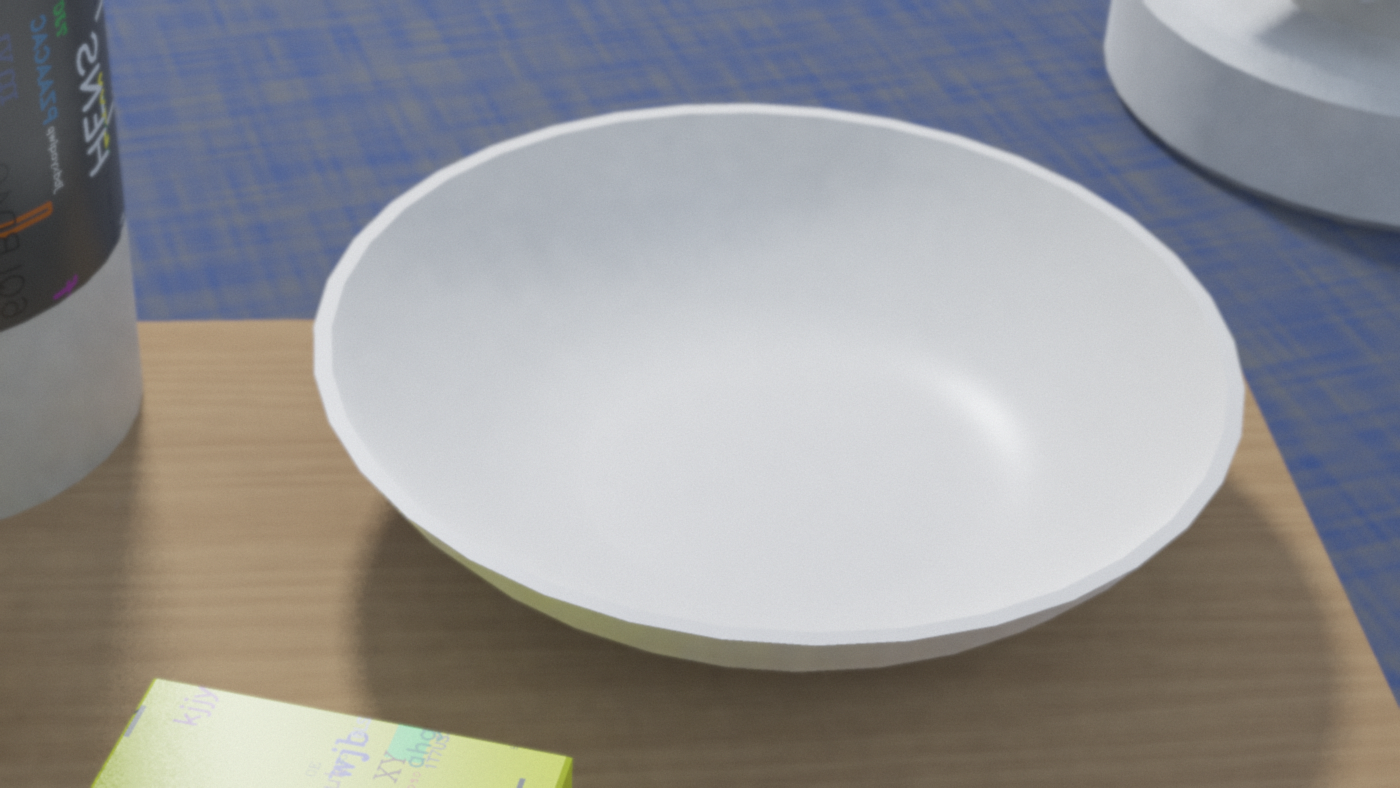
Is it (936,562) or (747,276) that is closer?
(936,562)

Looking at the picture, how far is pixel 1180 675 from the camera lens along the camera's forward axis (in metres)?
0.430

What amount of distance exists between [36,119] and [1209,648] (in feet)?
0.738

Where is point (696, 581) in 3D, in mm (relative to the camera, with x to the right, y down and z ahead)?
(-1, 34, 438)

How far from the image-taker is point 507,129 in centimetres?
57.2

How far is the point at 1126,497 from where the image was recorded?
440mm

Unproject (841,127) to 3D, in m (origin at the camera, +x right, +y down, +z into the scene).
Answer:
(0.030, -0.056, 0.508)

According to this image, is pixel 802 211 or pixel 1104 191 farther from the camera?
pixel 1104 191

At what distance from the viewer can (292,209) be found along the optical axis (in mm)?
539

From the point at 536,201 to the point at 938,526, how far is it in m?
0.108

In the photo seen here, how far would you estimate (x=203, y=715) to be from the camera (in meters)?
0.368

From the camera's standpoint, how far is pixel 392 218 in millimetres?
468

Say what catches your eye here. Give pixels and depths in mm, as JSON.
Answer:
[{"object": "bowl", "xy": [778, 383], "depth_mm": 488}]

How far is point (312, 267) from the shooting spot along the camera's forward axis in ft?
1.710

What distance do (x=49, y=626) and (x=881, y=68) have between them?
0.882ft

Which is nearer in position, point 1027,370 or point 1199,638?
point 1199,638

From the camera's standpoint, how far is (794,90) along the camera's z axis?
594mm

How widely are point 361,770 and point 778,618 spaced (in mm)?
96
